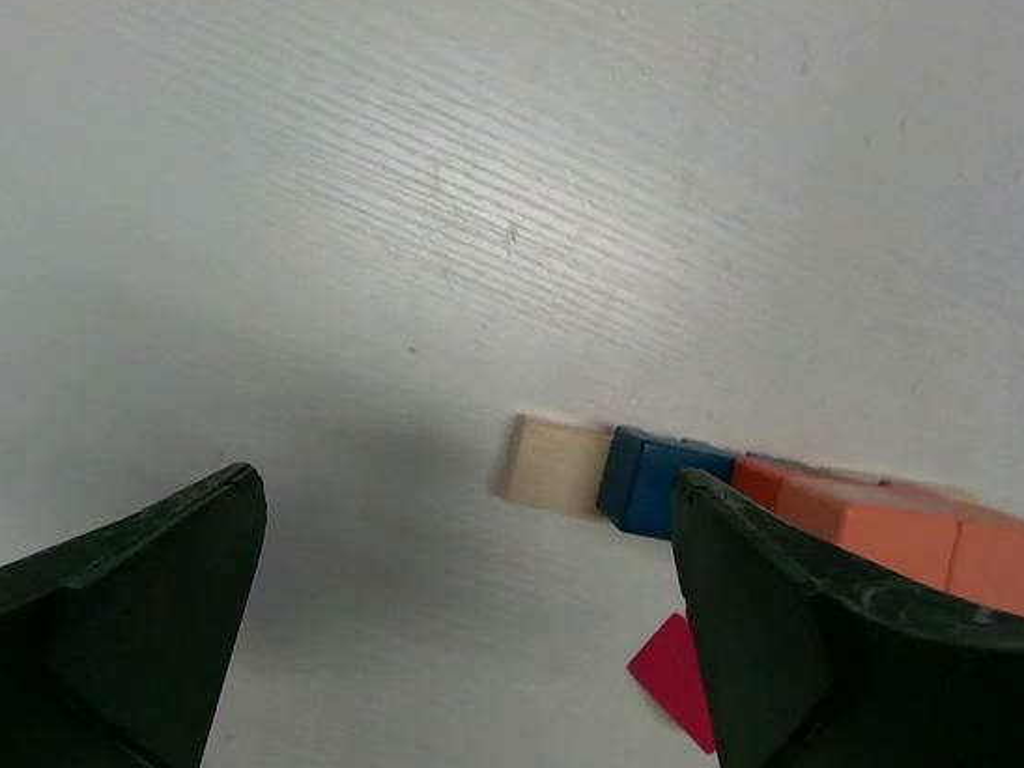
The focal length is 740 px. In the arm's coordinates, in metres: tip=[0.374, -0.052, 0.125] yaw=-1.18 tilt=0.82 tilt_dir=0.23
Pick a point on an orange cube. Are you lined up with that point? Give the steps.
Orange cube: pixel (901, 533)
Where the gripper would land if lowered vertically: (423, 423)
Offset right in the image ≈ 0.104 m
Offset up in the image ≈ -0.016 m
Image right, in the arm's axes = (cos(yaw), sin(yaw)) = (cos(-1.18), sin(-1.18)) = (0.381, -0.925)
Image up, in the arm's axes = (-sin(yaw), cos(yaw)) = (0.925, 0.381)
Move = offset right × image right + offset up × image up = 0.104 × (0.381, -0.925) + (-0.016) × (0.925, 0.381) = (0.025, -0.102) m
Target = tip + move = (0.374, -0.052) + (0.025, -0.102) = (0.399, -0.154) m
Length of the move = √(0.025² + (-0.102)²) = 0.105 m
Lined up (within 0.02 m)? 0.105 ≥ 0.02, so no
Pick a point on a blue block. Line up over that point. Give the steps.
Blue block: pixel (643, 468)
Where the gripper would land if lowered vertically: (423, 423)
Offset right in the image ≈ 0.064 m
Offset up in the image ≈ -0.010 m
Image right, in the arm's axes = (cos(yaw), sin(yaw)) = (cos(-1.18), sin(-1.18)) = (0.381, -0.925)
Image up, in the arm's axes = (-sin(yaw), cos(yaw)) = (0.925, 0.381)
Move = offset right × image right + offset up × image up = 0.064 × (0.381, -0.925) + (-0.010) × (0.925, 0.381) = (0.015, -0.063) m
Target = tip + move = (0.374, -0.052) + (0.015, -0.063) = (0.389, -0.115) m
Length of the move = √(0.015² + (-0.063)²) = 0.065 m
Lined up to begin with (within 0.02 m)? 0.065 ≥ 0.02, so no
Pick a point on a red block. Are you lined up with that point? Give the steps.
Red block: pixel (664, 666)
Where the gripper would land if lowered vertically: (423, 423)
Offset right in the image ≈ 0.090 m
Offset up in the image ≈ -0.092 m
Image right, in the arm's axes = (cos(yaw), sin(yaw)) = (cos(-1.18), sin(-1.18)) = (0.381, -0.925)
Image up, in the arm's axes = (-sin(yaw), cos(yaw)) = (0.925, 0.381)
Move = offset right × image right + offset up × image up = 0.090 × (0.381, -0.925) + (-0.092) × (0.925, 0.381) = (-0.051, -0.118) m
Target = tip + move = (0.374, -0.052) + (-0.051, -0.118) = (0.323, -0.170) m
Length of the move = √((-0.051)² + (-0.118)²) = 0.129 m
Lined up (within 0.02 m)? 0.129 ≥ 0.02, so no
